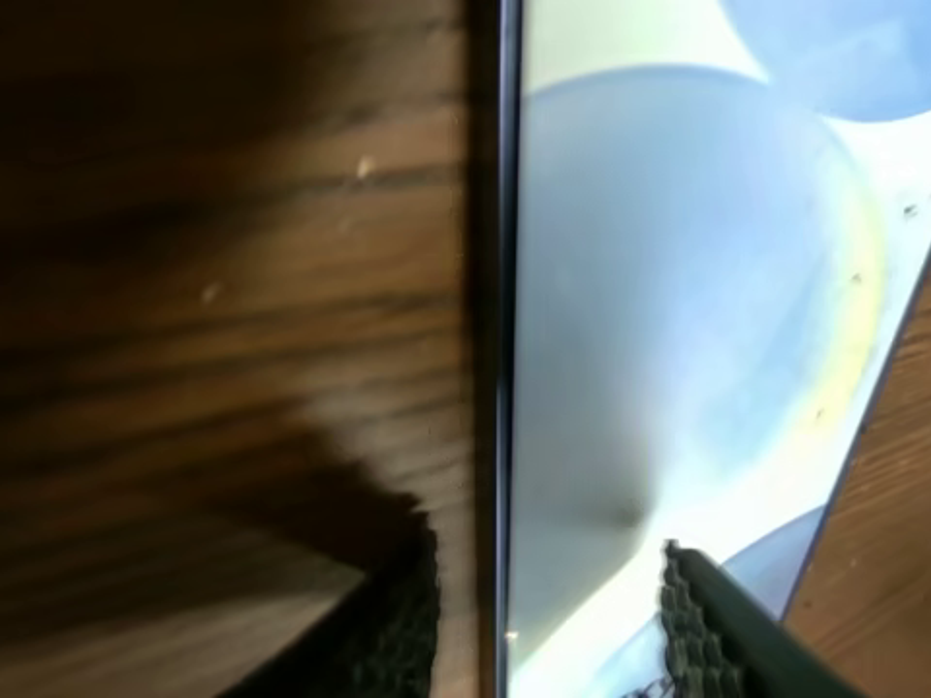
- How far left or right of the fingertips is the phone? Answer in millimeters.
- 24 millimeters right
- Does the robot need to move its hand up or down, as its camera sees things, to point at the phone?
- up
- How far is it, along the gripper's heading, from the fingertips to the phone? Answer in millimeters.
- about 11 millimeters
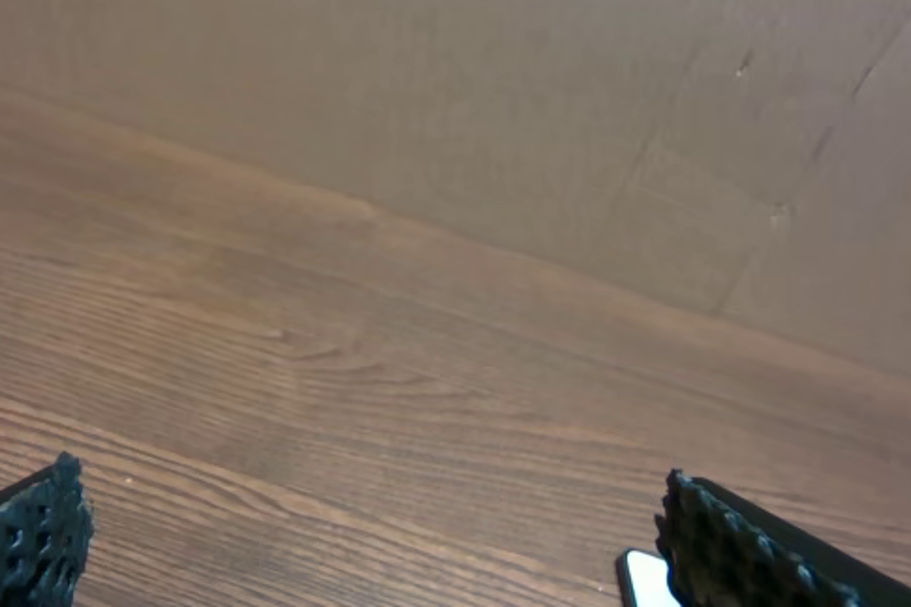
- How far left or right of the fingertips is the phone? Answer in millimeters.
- 132 millimeters right
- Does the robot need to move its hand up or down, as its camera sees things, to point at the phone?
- down
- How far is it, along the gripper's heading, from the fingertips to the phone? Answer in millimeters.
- about 131 millimeters
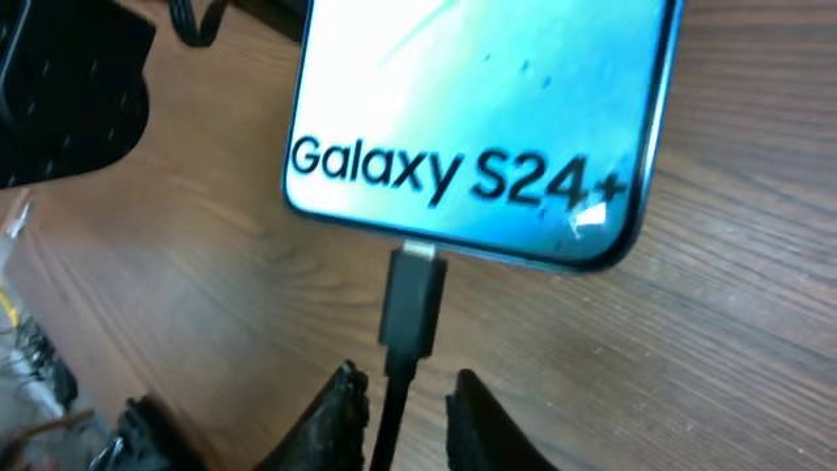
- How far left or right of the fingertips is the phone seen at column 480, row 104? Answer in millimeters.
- 12 millimeters right
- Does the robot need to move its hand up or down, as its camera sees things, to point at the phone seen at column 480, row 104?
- up
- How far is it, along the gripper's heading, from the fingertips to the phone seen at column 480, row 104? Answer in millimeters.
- about 7 millimeters
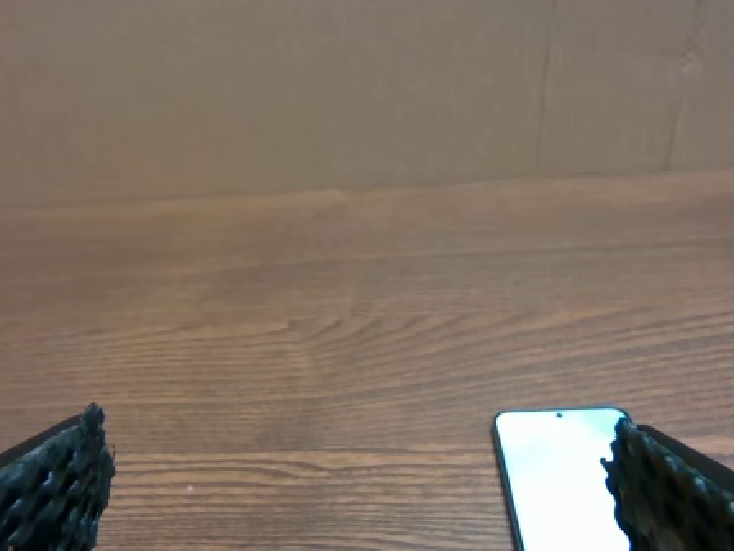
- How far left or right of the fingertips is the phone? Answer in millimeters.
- 104 millimeters right
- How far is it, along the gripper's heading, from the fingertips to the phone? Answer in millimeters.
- about 150 millimeters
